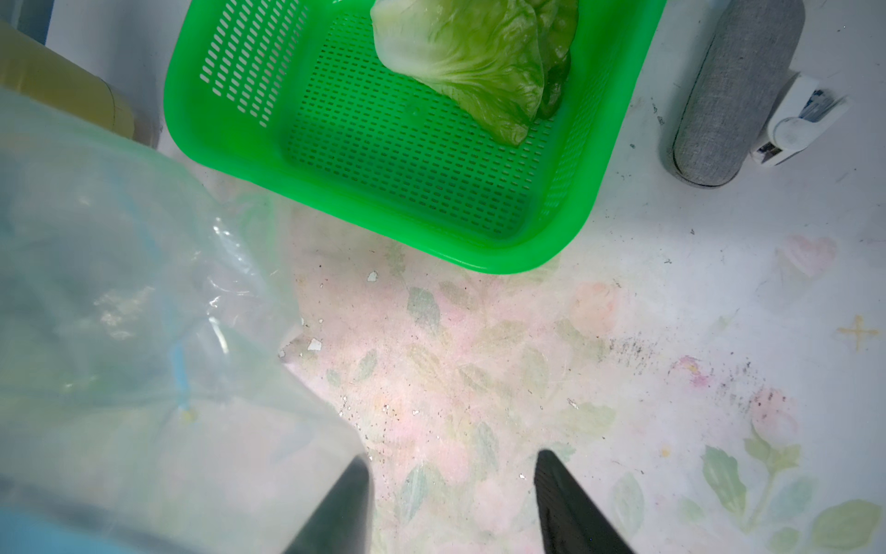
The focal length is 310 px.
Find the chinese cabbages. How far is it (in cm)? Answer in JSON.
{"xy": [473, 58], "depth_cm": 24.6}
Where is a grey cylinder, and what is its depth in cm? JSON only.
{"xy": [733, 91], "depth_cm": 24.9}
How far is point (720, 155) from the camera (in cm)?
24.8
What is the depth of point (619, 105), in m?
0.20
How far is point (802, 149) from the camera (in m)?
0.25
